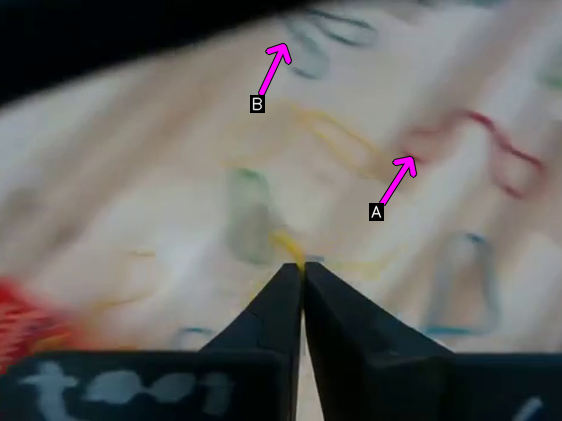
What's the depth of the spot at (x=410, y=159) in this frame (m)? 0.309 m
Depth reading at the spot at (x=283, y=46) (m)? 0.359 m
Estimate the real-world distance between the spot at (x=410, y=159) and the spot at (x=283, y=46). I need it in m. 0.161 m
